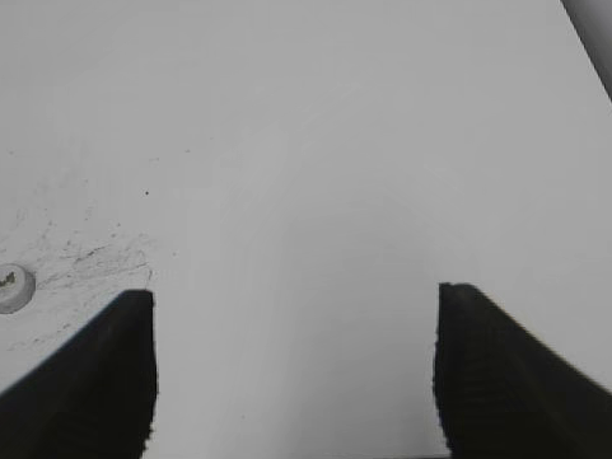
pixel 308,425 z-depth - 34.2 cm
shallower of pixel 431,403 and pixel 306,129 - pixel 431,403
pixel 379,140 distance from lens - 45.2 cm
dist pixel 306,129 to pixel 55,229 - 18.7 cm
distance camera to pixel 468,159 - 44.0 cm
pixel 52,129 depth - 46.8 cm
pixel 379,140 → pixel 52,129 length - 24.4 cm
